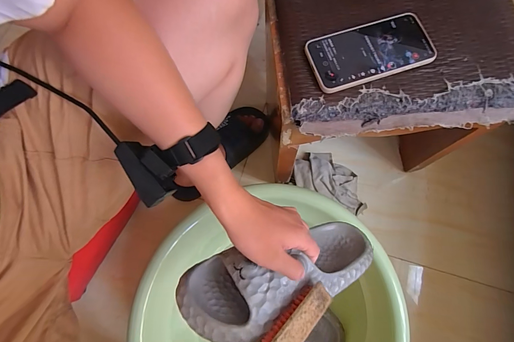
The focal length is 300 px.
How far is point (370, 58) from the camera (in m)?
0.404
